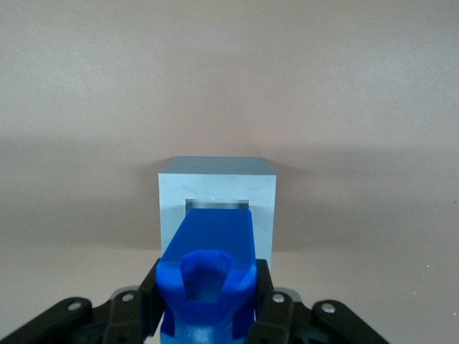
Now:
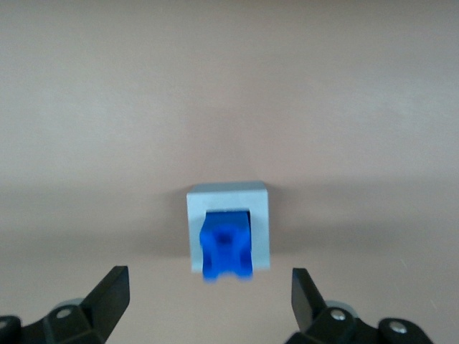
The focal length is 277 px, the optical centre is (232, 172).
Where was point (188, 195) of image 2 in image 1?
[160, 175]
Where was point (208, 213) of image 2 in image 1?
[189, 206]
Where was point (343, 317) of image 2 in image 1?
on the gripper
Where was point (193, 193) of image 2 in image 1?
[168, 173]
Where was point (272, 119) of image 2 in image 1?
[288, 73]
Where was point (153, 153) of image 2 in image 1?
[117, 108]
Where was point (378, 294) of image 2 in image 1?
[391, 305]
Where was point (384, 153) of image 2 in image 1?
[428, 133]
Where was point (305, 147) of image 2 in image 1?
[328, 117]
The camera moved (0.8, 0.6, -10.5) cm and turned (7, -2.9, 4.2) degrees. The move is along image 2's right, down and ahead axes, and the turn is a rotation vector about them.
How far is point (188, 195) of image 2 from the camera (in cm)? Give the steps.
Same point in image 1: (160, 175)
Lens distortion: small
With the camera's turn undone = (160, 175) rotated by (-7, 2.9, -4.2) degrees = (176, 214)
Disparity in y = 214 - 195 = 19 px
Pixels from centre = 214 - 172 = 42 px
Depth = (focal length * move down - pixels from centre * move ahead) / disparity = (277 * 0.6 - 42 * (-10.5)) / 19 = (166.2 - (-441)) / 19 = 607.2 / 19 = 32.0 cm
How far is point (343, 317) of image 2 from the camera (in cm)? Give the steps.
Same point in image 1: it moves with the camera, so can't triangulate
Depth ~ 9.2 cm
